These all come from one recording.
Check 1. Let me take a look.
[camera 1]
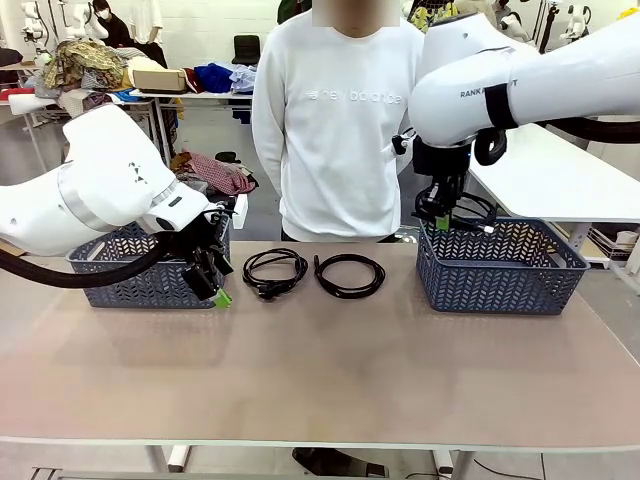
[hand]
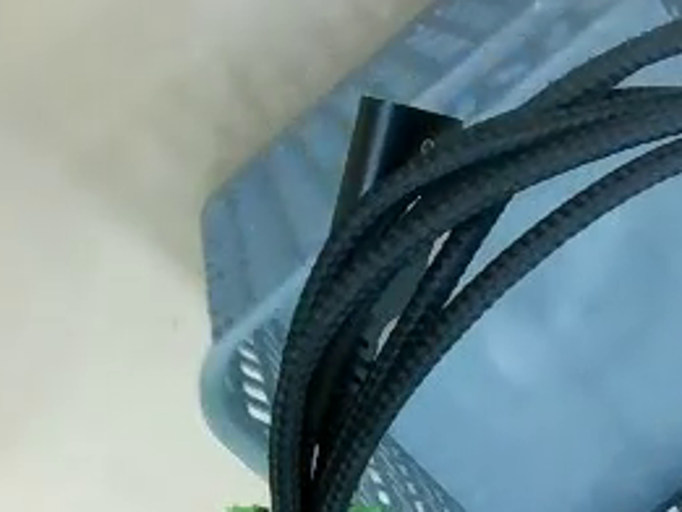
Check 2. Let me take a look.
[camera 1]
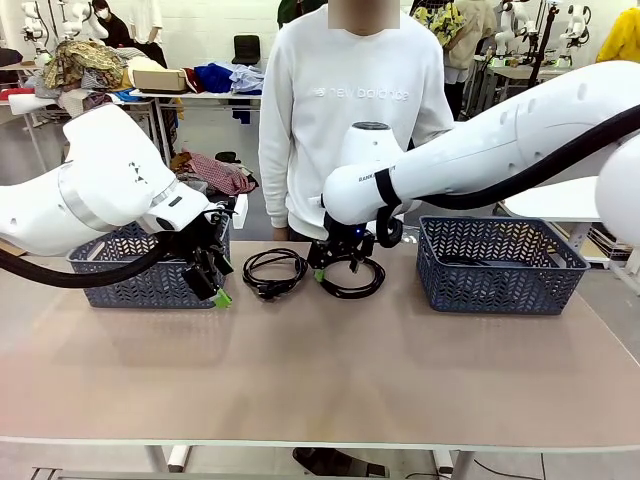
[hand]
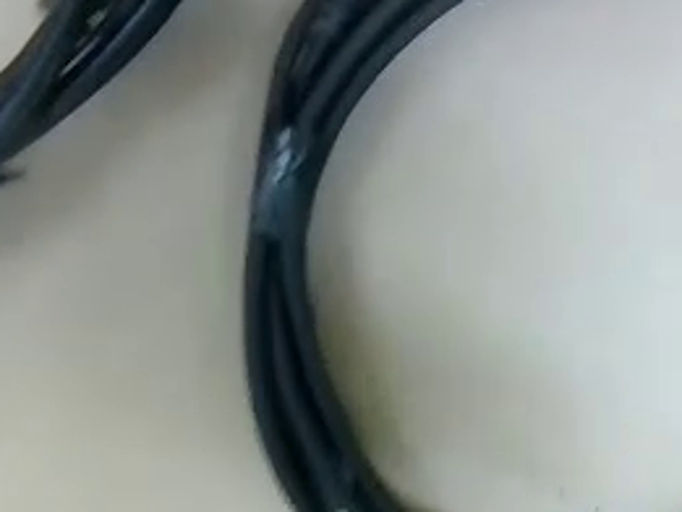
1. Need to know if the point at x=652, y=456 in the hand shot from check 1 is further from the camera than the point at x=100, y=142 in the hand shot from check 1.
Yes.
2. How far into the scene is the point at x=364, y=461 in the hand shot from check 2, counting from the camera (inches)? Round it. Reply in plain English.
The distance between the camera and the point at x=364, y=461 in the hand shot from check 2 comes out to 7 inches.
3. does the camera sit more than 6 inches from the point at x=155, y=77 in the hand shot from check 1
Yes.
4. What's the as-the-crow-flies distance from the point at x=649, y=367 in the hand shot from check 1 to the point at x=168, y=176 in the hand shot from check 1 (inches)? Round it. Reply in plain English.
Going straight from the point at x=649, y=367 in the hand shot from check 1 to the point at x=168, y=176 in the hand shot from check 1 covers 9 inches.
